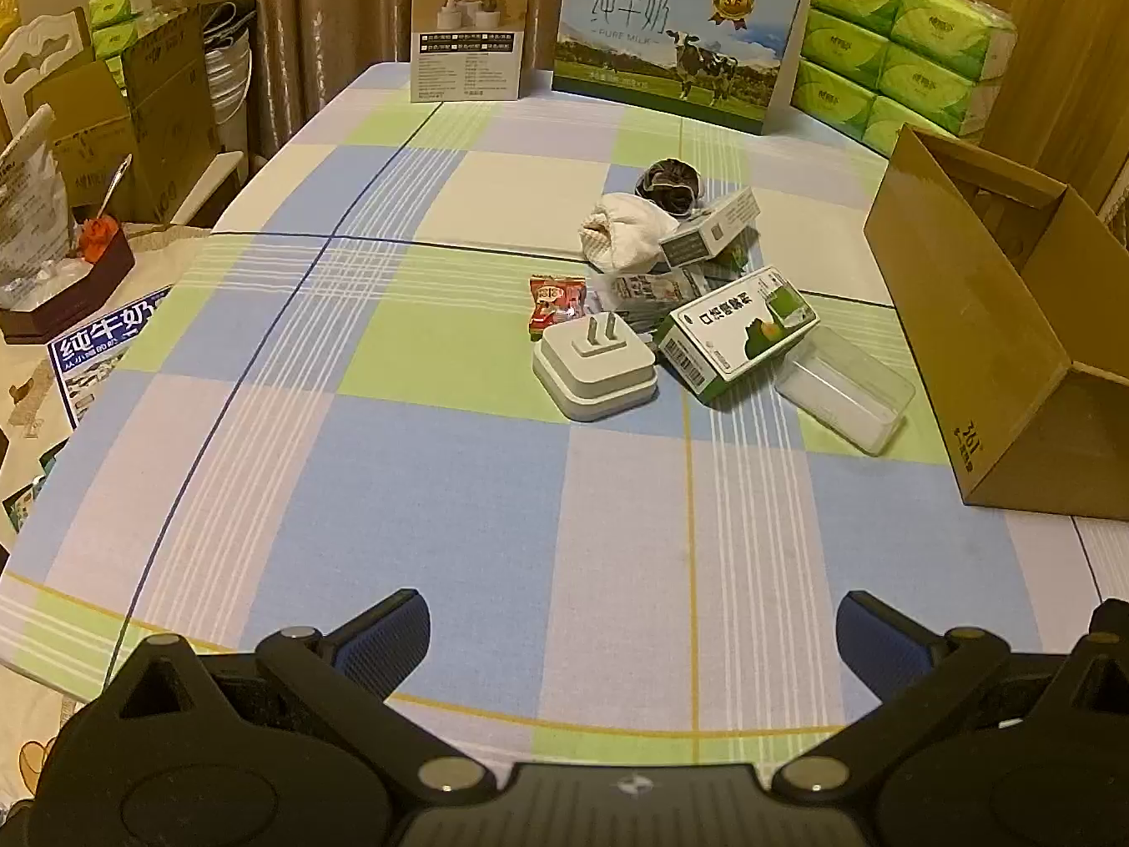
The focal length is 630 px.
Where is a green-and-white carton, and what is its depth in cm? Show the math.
Position in the image: (750, 319)
Opposite edges: (710, 292), (759, 363)
Size in the image = √((759 − 710)² + (363 − 292)²) = 86 px
Physical size ≈ 5.6 cm
Distance from the camera = focal length × physical size / size in the image = 630 × 5.6 / 86 = 41.0 cm
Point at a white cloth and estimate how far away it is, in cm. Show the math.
Position in the image: (625, 228)
Opposite edges: (588, 216), (661, 254)
Size in the image = √((661 − 588)² + (254 − 216)²) = 82 px
Physical size ≈ 6.2 cm
Distance from the camera = focal length × physical size / size in the image = 630 × 6.2 / 82 = 47.6 cm
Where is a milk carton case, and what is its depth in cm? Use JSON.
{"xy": [685, 32], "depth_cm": 60.2}
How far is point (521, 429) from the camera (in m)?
0.356
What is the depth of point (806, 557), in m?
0.328
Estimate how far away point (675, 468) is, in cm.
35.5
